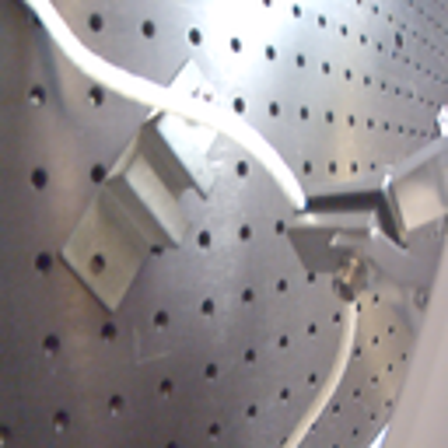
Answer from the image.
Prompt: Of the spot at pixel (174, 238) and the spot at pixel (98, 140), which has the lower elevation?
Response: the spot at pixel (98, 140)

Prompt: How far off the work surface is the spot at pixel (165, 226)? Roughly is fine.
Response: approximately 3 cm

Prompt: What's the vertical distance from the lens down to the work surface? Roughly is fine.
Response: approximately 15 cm

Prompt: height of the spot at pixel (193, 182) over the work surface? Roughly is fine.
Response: approximately 3 cm

